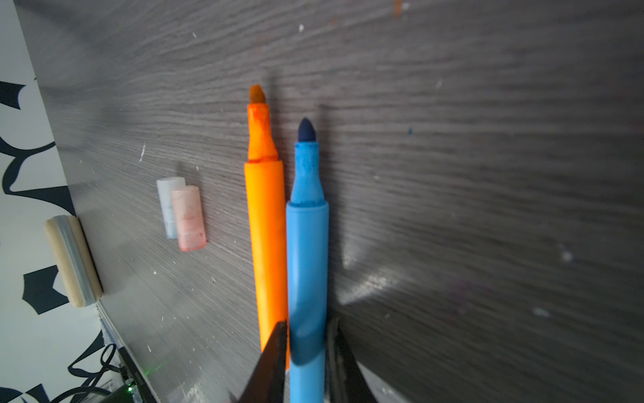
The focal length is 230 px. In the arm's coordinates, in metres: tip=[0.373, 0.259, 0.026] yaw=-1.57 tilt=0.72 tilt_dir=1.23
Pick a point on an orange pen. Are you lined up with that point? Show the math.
Orange pen: pixel (267, 227)
Where the gripper would land if lowered straight down: (306, 332)
Offset right in the image ~ -0.014 m
Offset up in the image ~ 0.043 m
Image right, in the arm's axes = (cos(yaw), sin(yaw)) = (cos(-1.57), sin(-1.57)) = (0.001, -1.000)
Image up, in the arm's axes = (-sin(yaw), cos(yaw)) = (1.000, 0.001)
Move = offset right * image right + offset up * image up = -0.014 * (0.001, -1.000) + 0.043 * (1.000, 0.001) = (0.043, 0.014) m
New position = tip + move = (0.373, 0.259) + (0.043, 0.014) = (0.416, 0.273) m
Distance to move = sqrt(0.043**2 + 0.014**2) = 0.045 m
Lined up (within 0.02 m)? 0.045 >= 0.02, so no
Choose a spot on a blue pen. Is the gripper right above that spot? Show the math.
Blue pen: pixel (306, 244)
Where the gripper would land if lowered straight down: (306, 332)
Offset right in the image ~ 0.004 m
Offset up in the image ~ 0.040 m
Image right, in the arm's axes = (cos(yaw), sin(yaw)) = (cos(-1.57), sin(-1.57)) = (0.001, -1.000)
Image up, in the arm's axes = (-sin(yaw), cos(yaw)) = (1.000, 0.001)
Move = offset right * image right + offset up * image up = 0.004 * (0.001, -1.000) + 0.040 * (1.000, 0.001) = (0.040, -0.004) m
New position = tip + move = (0.373, 0.259) + (0.040, -0.004) = (0.413, 0.255) m
Distance to move = sqrt(0.040**2 + (-0.004)**2) = 0.040 m
Lined up (within 0.02 m)? 0.040 >= 0.02, so no
